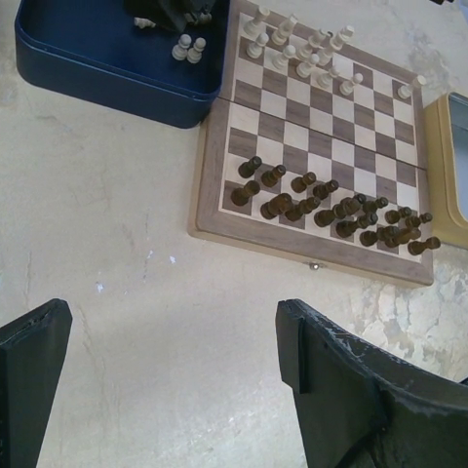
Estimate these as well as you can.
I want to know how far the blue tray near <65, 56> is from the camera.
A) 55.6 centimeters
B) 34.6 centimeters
B)
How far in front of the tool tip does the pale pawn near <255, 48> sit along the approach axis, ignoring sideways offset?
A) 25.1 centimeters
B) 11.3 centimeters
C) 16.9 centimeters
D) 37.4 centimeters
D)
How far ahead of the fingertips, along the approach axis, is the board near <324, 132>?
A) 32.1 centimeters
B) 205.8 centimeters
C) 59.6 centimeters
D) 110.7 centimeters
A)
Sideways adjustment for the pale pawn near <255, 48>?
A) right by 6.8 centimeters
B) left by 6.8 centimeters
A)
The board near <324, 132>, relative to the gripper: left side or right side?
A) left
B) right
B)
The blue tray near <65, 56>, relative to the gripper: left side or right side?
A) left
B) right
A)
